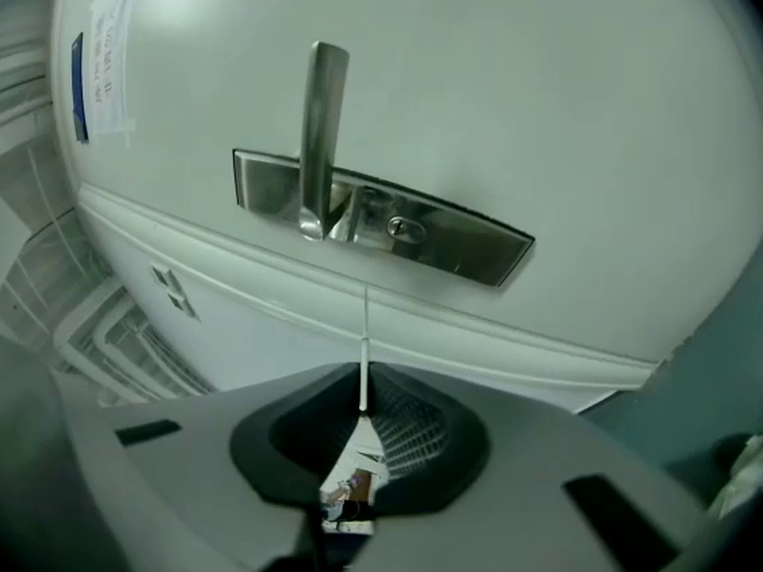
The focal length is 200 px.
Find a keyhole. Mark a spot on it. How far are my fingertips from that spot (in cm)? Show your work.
Where the fingertips would meet: pixel (353, 358), depth ≈ 10.7 cm
Keyhole: pixel (399, 228), depth ≈ 19.7 cm
Forward = object depth - fingertip depth = 19.7 - 10.7 = 9.0 cm
Right of the fingertips ≈ 3.9 cm
Down from the fingertips ≈ -8.7 cm
Distance = sqrt(forward^2 + right^2 + down^2) = sqrt(9.0^2 + 3.9^2 + (-8.7)^2) = 13.1 cm
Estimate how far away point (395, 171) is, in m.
0.17
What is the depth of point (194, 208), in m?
0.25
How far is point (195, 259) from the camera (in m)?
0.30
